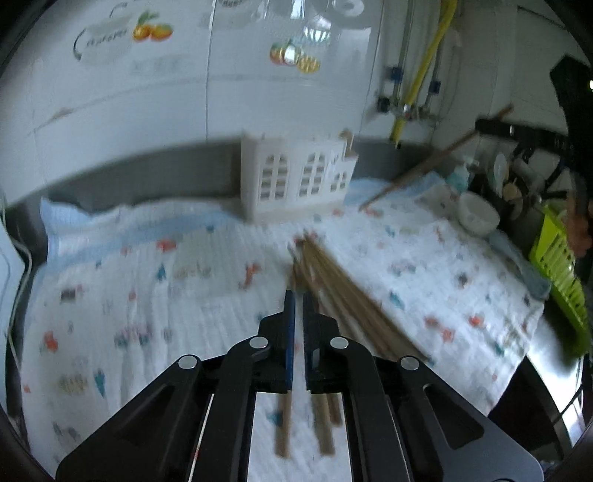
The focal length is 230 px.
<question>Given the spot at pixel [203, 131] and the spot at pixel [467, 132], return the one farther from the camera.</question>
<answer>the spot at pixel [467, 132]</answer>
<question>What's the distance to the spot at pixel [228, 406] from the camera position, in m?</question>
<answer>~0.047 m</answer>
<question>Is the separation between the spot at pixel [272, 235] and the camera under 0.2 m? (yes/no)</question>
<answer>no</answer>
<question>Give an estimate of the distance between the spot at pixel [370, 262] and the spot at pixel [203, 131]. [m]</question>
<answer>~0.337 m</answer>
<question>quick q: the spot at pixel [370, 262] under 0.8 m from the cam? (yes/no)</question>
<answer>yes</answer>
